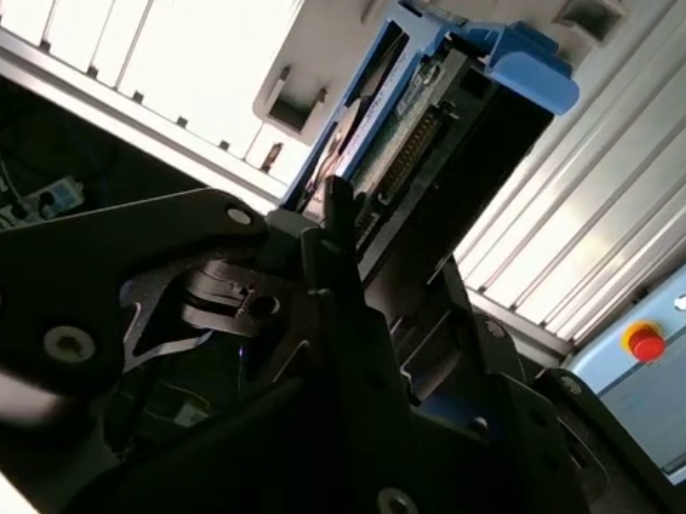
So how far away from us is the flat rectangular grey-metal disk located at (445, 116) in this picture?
5.1 in, roughly.
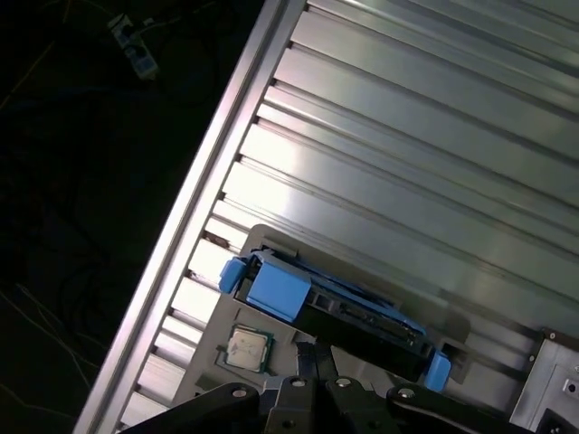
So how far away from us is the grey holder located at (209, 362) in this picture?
12.6 in, roughly.
